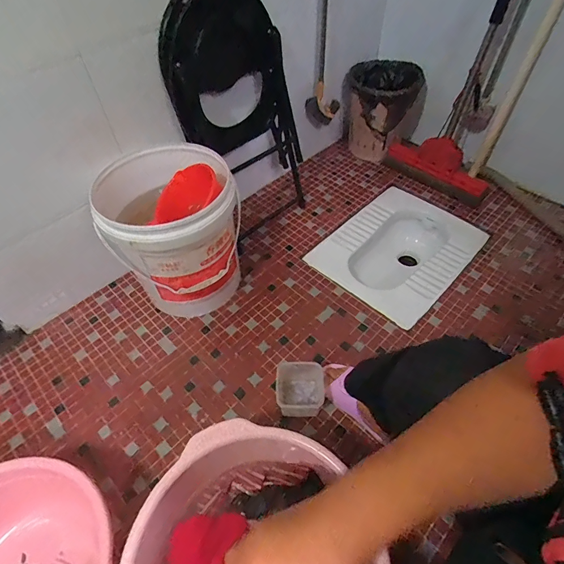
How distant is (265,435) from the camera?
0.609 meters

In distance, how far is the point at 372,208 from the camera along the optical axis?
1.217 meters

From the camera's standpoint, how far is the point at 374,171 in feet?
4.325

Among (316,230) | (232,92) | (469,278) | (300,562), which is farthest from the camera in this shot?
(316,230)

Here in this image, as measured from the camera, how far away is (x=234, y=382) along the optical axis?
88.1 cm

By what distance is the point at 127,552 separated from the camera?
1.696 feet

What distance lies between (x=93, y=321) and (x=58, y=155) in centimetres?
43.0

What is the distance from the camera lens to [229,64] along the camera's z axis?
88.3cm

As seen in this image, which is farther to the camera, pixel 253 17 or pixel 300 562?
pixel 253 17

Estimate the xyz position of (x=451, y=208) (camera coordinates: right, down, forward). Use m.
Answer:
(0.573, -0.249, 1.232)

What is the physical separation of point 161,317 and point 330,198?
68.0cm

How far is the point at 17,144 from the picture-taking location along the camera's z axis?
2.545 feet

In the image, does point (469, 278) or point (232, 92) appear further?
point (469, 278)

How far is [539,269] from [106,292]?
1250mm

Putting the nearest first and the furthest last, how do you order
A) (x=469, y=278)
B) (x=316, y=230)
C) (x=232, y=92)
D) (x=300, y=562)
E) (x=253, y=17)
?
(x=300, y=562), (x=253, y=17), (x=232, y=92), (x=469, y=278), (x=316, y=230)

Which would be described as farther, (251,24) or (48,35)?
(251,24)

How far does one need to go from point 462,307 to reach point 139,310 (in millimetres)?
890

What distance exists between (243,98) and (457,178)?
740 mm

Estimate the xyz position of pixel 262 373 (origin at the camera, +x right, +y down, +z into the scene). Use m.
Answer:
(-0.048, 0.226, 0.898)

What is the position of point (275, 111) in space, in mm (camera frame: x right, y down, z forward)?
(-19, -488, 1039)

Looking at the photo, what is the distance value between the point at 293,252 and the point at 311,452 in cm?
66.2

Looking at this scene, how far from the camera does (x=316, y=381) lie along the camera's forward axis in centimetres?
85.5

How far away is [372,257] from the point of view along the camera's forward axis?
1.277m
